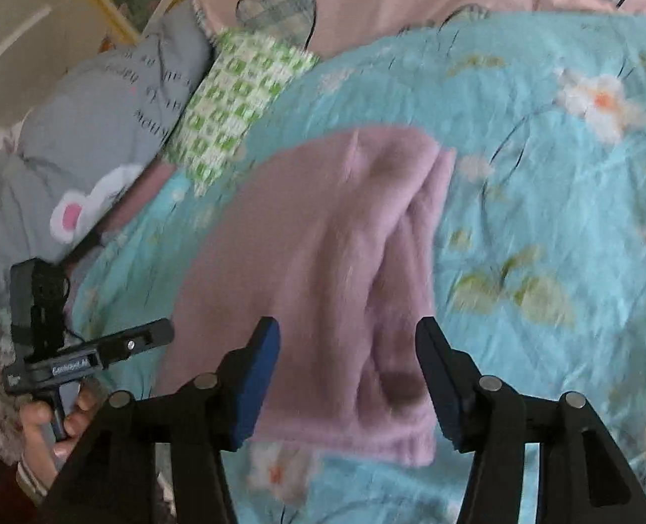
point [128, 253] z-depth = 20.3 inches.
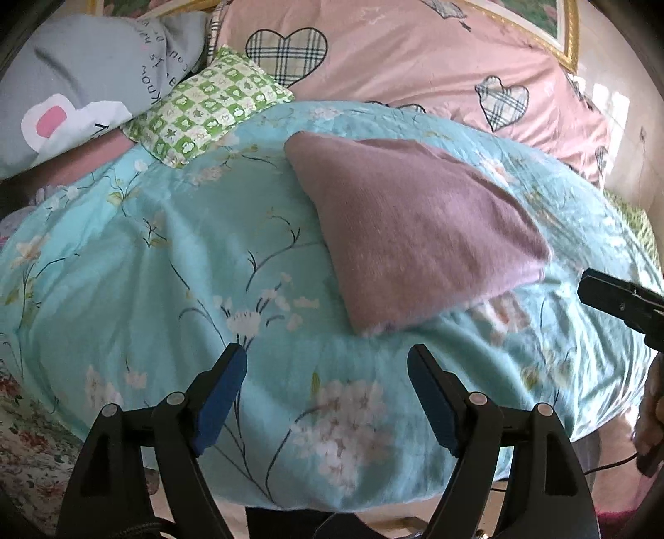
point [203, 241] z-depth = 8.7 inches.
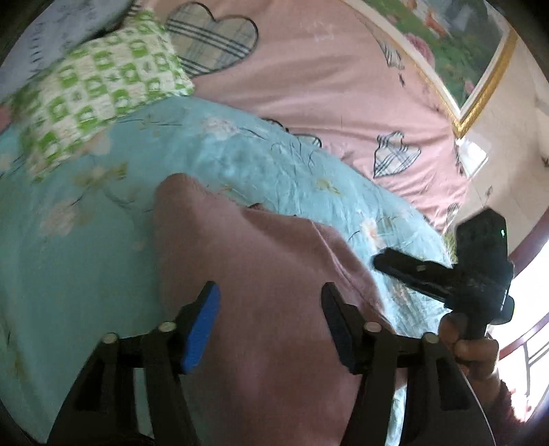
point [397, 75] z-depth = 13.9 inches.
